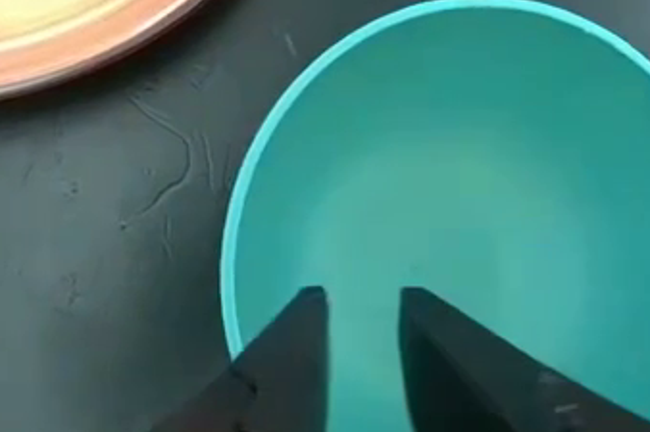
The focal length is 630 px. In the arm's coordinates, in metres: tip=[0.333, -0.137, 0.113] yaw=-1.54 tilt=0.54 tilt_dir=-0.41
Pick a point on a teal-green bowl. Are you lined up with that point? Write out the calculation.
Teal-green bowl: at (535, 244)
Going straight down, the gripper lands at: (259, 309)
Error right in the image ≈ 0.099 m
Error up in the image ≈ 0.022 m
Image right, in the arm's axes = (cos(yaw), sin(yaw)) = (cos(-1.54), sin(-1.54)) = (0.031, -1.000)
Image up, in the arm's axes = (-sin(yaw), cos(yaw)) = (1.000, 0.031)
Move = error right * image right + error up * image up = 0.099 * (0.031, -1.000) + 0.022 * (1.000, 0.031) = (0.025, -0.098) m
New position = tip + move = (0.333, -0.137) + (0.025, -0.098) = (0.358, -0.235) m
Length of the move = sqrt(0.025^2 + (-0.098)^2) = 0.101 m
Lined up (within 0.02 m)? 0.101 >= 0.02, so no
